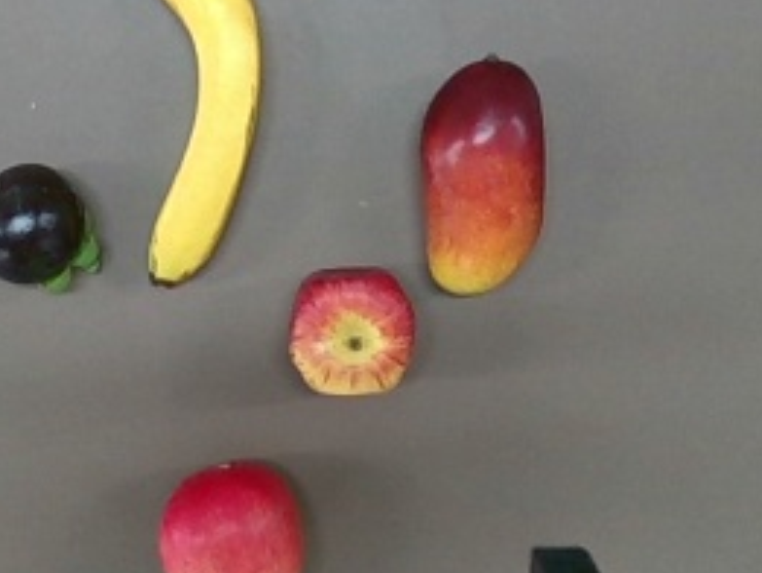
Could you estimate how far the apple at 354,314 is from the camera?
~0.565 metres

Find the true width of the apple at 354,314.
~0.061 metres

